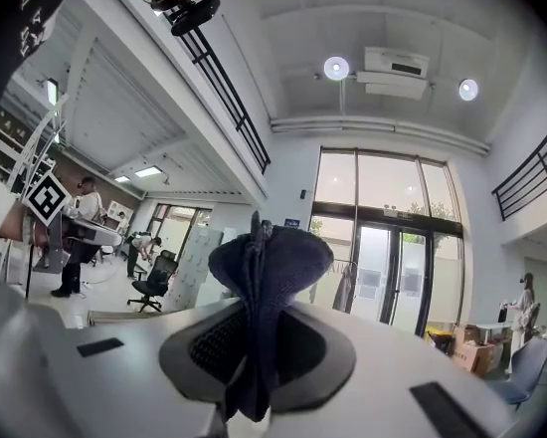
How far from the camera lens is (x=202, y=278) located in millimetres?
2476

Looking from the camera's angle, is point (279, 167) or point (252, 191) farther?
point (279, 167)

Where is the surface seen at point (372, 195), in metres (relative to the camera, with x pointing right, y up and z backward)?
(2.038, 0.492, -2.823)

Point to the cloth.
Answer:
[263, 273]

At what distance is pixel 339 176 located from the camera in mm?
3194

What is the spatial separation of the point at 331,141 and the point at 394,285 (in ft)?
10.99

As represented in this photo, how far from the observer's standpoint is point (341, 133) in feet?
10.99

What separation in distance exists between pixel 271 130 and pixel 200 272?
380.9cm

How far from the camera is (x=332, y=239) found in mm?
2737

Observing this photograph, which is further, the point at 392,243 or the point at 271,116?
the point at 271,116

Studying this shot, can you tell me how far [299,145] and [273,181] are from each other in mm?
1228

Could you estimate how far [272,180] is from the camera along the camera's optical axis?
338.9 cm

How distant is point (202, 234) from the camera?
2864mm

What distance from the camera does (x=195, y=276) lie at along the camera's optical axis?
253.6 cm

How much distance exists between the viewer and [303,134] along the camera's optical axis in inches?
147.62

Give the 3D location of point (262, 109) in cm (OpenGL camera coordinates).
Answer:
(-24.2, 266.0, -324.0)

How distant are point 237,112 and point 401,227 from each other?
3.64m

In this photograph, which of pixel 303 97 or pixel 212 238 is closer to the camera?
pixel 212 238
